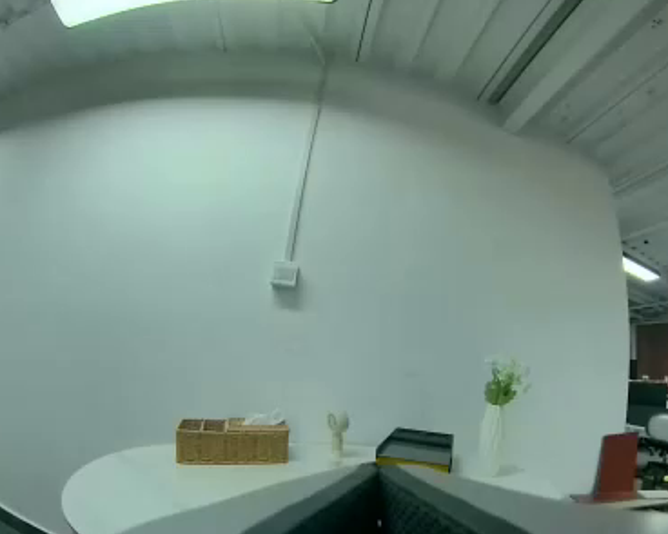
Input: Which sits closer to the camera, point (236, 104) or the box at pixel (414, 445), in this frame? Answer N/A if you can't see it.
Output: The box at pixel (414, 445)
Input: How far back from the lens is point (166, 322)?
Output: About 96.2 cm
